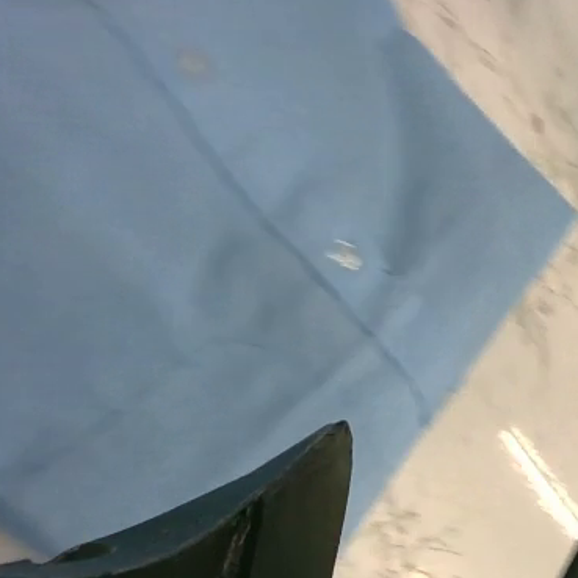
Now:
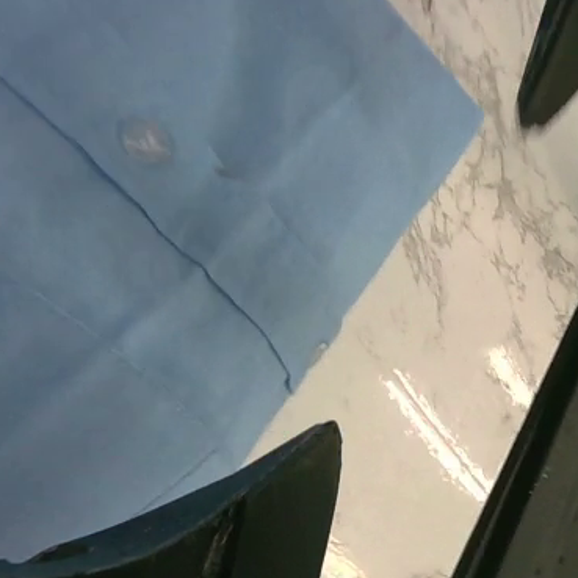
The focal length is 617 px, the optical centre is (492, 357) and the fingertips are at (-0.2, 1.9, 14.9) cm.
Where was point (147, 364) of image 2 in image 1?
[339, 400]
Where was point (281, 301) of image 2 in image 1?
[422, 358]
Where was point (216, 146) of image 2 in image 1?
[385, 254]
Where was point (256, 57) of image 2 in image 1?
[410, 188]
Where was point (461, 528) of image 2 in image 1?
[557, 555]
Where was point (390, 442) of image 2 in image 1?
[500, 475]
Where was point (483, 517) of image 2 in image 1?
out of view
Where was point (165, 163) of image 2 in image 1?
[357, 270]
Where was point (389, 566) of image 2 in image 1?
out of view
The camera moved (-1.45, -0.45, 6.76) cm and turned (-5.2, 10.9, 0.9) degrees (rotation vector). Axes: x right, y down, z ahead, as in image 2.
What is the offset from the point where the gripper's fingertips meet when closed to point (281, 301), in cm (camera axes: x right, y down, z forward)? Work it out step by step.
Same point in image 1: (422, 358)
Lens distortion: small
With the camera's turn undone = (422, 358) rotated by (5.2, -10.9, -0.9) degrees = (298, 303)
Shift in x = 298 − 281 = 17 px
Pixels from centre = 298 − 492 = -194 px
Depth = (focal length × move right − pixels from centre × move ahead) ÷ shift = (617 × (-1.45) − (-194) × 6.76) ÷ 17 = (-894.65 − (-1311.44)) ÷ 17 = 416.79 ÷ 17 = 24.5 cm
Right of the camera = (x − centre x) × depth ÷ focal length = (281 − 492) × 24.5 ÷ 617 = -8.4 cm
Down from the camera = (y − centre y) × depth ÷ focal length = (301 − 357) × 24.5 ÷ 617 = -2.2 cm
From the fingertips = (right, down, depth) − fingertips = (-8.4, -2.2, 24.5) − (-0.2, 1.9, 14.9) = (-8.2, -4.1, 9.6) cm
Between the fingers? no
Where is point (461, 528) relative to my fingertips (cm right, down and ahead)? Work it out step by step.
Same point in image 1: (557, 555)
Lens distortion: small
With the camera's turn undone = (557, 555) rotated by (5.2, -10.9, -0.9) degrees = (442, 494)
Shift in y = 494 − 528 = -34 px
Pixels from centre = 494 − 357 = 137 px
Depth = (focal length × move down − pixels from centre × move ahead) ÷ shift = (617 × (-0.45) − 137 × 6.76) ÷ (-34) = (-277.65 − 926.12) ÷ (-34) = -1203.77 ÷ (-34) = 35.4 cm
Right of the camera = (x − centre x) × depth ÷ focal length = (461 − 492) × 35.4 ÷ 617 = -1.8 cm
Down from the camera = (y − centre y) × depth ÷ focal length = (528 − 357) × 35.4 ÷ 617 = 9.8 cm
From the fingertips = (right, down, depth) − fingertips = (-1.8, 9.8, 35.4) − (-0.2, 1.9, 14.9) = (-1.6, 7.9, 20.5) cm
Between the fingers? no
